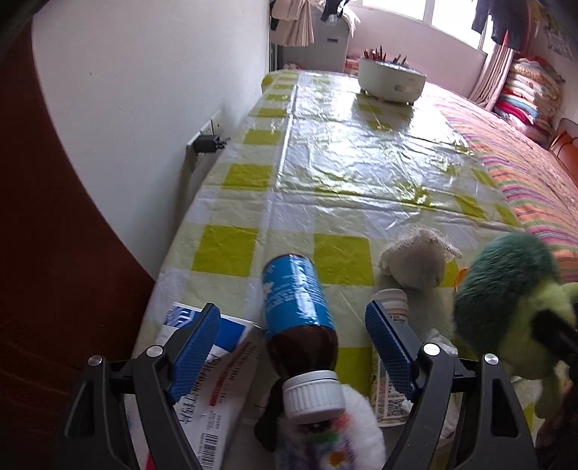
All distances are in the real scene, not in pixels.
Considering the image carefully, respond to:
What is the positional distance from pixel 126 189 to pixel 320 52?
6.422ft

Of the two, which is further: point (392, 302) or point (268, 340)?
point (392, 302)

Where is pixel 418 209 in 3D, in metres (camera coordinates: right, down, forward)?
(0.167, -0.034, 0.262)

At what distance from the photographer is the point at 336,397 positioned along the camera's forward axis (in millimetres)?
85

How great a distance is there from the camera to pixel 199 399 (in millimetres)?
107

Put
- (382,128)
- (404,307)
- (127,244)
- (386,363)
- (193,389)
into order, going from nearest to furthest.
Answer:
(386,363), (193,389), (404,307), (127,244), (382,128)

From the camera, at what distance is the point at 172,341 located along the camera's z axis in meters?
0.077

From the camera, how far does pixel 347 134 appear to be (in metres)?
0.376

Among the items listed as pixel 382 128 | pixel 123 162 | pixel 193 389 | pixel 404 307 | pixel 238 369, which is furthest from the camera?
pixel 382 128

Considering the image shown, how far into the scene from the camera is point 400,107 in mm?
528

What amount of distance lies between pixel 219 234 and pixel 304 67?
206.0cm

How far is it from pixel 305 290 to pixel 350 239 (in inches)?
4.26

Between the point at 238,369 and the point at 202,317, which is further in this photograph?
the point at 238,369

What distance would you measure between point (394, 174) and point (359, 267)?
18.1 cm

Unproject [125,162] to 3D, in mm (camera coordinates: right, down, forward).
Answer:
(-302, -136, 330)

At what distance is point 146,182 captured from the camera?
40.9cm

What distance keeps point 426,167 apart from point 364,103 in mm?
289

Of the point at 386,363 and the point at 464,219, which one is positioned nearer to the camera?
the point at 386,363

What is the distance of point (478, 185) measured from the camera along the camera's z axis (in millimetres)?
321

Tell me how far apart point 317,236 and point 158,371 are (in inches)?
7.44

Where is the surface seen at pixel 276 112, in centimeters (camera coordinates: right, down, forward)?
(-2.6, -25.2, 42.5)

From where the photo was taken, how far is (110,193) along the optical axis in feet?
1.003

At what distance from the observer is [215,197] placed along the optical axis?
0.258 m
